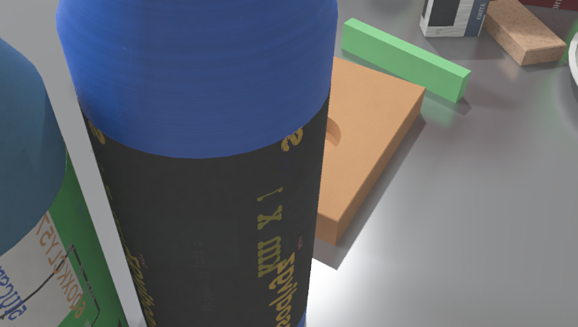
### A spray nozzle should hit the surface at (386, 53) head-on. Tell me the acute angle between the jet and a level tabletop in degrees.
0

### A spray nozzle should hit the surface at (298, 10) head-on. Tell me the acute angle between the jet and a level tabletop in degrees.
27

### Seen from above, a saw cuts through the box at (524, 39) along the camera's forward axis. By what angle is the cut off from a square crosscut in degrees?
74

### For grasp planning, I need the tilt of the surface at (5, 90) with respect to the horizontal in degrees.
62

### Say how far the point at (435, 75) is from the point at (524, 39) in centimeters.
8

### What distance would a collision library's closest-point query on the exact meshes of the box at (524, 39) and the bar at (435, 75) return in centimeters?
5

